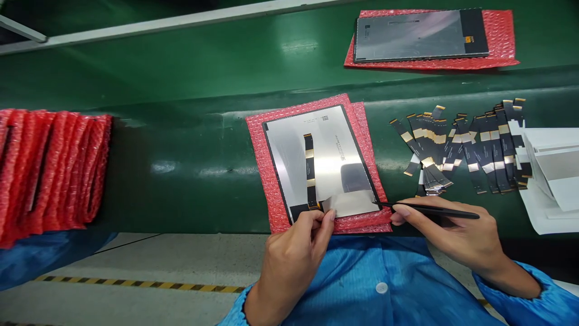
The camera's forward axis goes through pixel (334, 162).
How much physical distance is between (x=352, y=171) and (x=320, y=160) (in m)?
0.06

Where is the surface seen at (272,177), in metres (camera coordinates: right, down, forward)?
(-0.107, 0.035, 0.243)

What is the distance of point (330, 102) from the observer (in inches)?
9.67

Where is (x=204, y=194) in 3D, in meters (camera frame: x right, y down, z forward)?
(-0.241, 0.080, 0.260)

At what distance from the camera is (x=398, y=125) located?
0.24m

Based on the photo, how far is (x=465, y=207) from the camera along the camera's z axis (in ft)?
0.51

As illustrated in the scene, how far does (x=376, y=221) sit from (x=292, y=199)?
0.455ft

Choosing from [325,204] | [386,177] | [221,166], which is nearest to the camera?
[325,204]

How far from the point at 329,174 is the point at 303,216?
86 millimetres

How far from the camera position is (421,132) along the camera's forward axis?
23.2 cm

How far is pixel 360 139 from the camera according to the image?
235 mm

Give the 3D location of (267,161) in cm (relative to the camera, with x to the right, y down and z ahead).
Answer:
(-11.6, 0.0, 24.5)

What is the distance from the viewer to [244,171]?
0.856 ft

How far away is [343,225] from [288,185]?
0.12 meters

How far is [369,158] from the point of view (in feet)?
0.76

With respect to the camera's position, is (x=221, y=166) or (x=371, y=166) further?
(x=221, y=166)

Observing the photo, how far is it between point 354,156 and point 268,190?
0.535 feet

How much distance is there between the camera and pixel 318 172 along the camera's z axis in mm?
231

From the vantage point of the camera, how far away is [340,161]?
0.23 m

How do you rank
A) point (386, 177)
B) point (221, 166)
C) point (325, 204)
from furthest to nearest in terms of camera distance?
1. point (221, 166)
2. point (386, 177)
3. point (325, 204)

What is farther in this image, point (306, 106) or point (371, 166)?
point (306, 106)

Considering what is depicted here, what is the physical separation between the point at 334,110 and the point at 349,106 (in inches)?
1.09

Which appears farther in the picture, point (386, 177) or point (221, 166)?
point (221, 166)
